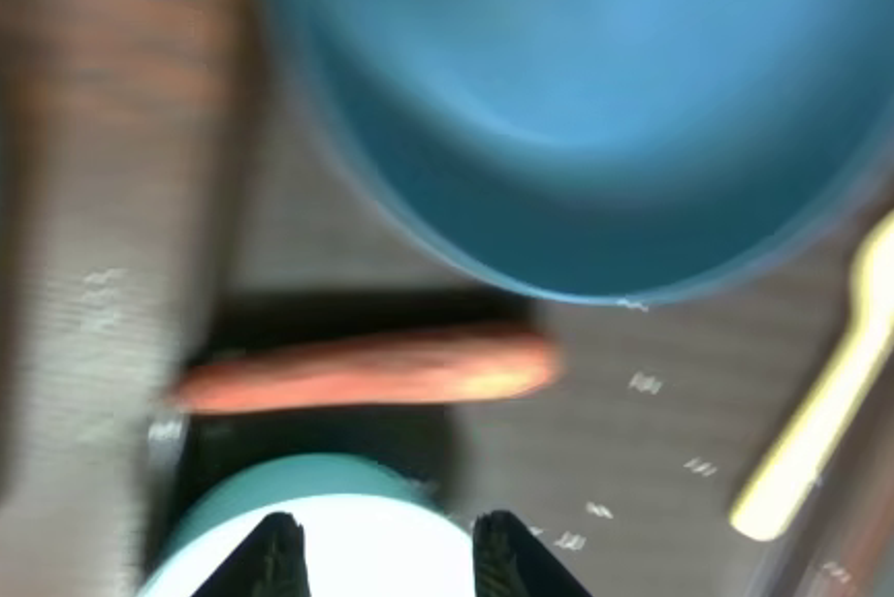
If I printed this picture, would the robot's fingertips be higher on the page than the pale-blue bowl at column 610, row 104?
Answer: no
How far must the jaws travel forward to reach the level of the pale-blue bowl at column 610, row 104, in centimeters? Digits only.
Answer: 16.4
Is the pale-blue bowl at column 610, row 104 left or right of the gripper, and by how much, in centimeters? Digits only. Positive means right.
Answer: 7.7
